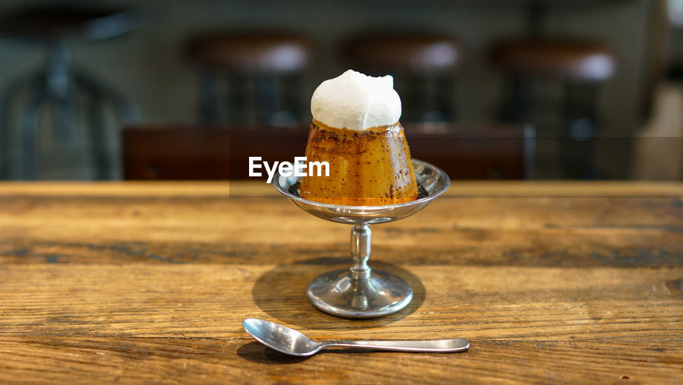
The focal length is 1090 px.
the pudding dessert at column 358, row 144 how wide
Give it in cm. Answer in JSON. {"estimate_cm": 6.3}
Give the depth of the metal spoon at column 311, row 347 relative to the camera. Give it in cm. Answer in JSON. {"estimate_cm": 65.6}
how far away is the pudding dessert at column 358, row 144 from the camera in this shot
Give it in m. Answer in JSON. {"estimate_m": 0.680}
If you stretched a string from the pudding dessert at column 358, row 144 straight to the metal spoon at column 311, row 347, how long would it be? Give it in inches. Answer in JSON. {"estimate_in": 5.1}
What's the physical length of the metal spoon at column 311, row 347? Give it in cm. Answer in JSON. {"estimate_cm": 13.5}
